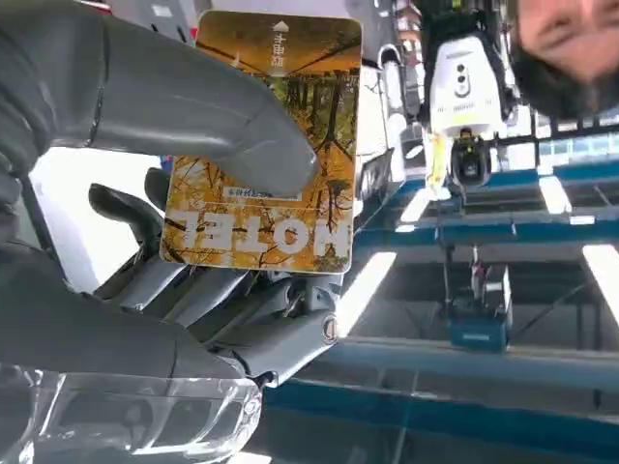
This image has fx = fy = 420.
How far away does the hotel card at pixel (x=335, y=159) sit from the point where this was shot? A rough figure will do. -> 12 centimeters
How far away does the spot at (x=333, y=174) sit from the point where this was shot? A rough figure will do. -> 12 centimeters
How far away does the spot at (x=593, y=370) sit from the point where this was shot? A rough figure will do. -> 162 centimeters
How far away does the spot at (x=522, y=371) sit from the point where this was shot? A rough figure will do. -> 171 centimeters
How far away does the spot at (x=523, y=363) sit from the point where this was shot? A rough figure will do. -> 171 centimeters
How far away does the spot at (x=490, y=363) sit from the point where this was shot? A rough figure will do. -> 175 centimeters
